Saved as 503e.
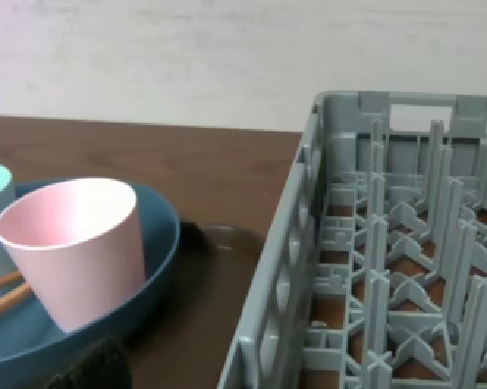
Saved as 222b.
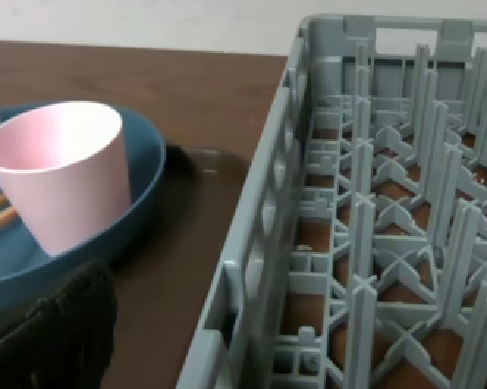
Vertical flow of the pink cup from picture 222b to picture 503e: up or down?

Down.

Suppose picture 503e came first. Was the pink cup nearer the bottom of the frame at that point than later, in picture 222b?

Yes.

